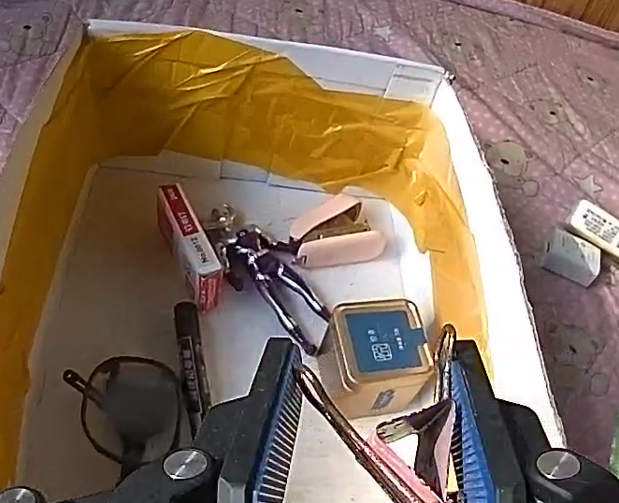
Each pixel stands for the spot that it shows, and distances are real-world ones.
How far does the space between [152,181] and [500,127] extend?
0.31 m

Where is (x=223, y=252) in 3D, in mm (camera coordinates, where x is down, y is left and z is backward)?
(1, 54, -358)

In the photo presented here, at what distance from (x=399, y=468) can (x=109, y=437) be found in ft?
0.68

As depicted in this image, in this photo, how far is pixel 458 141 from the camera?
1.013 ft

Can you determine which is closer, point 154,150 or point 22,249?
point 22,249

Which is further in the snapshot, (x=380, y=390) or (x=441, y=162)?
(x=441, y=162)

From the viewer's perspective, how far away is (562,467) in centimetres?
7.5

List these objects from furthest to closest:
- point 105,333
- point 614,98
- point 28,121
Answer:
point 614,98
point 105,333
point 28,121

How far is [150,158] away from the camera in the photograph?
15.01 inches

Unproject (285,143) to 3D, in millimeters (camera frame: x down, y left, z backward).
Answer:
(-72, 16, -378)

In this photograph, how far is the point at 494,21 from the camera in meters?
0.65

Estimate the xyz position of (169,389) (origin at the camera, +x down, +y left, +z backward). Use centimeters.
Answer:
(7.2, 7.3, -28.8)

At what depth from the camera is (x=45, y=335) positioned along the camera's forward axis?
294mm

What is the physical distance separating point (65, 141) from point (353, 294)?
0.20 metres

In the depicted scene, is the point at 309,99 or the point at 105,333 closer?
the point at 105,333

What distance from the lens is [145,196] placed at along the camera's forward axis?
1.238 feet

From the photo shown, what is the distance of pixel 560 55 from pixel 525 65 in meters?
0.08

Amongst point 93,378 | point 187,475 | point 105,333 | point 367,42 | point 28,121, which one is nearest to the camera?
point 187,475

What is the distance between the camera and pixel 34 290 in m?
0.28

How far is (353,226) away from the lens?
1.235 ft

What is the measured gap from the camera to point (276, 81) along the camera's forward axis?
33.7cm

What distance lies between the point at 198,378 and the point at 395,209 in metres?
0.19

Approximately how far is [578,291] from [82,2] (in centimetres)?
51.5
